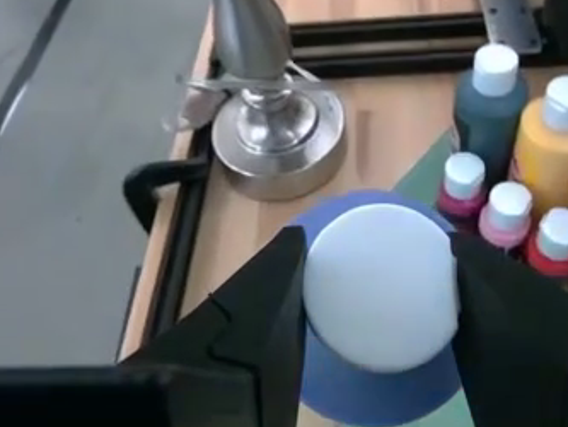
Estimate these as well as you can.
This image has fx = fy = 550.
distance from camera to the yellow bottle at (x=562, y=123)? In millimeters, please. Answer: 331
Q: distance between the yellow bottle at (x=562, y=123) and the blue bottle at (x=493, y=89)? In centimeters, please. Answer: 4.8
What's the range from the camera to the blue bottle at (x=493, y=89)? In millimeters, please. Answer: 357
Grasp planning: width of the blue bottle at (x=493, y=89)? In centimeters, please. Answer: 4.4
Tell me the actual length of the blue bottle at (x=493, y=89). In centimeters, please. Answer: 7.5
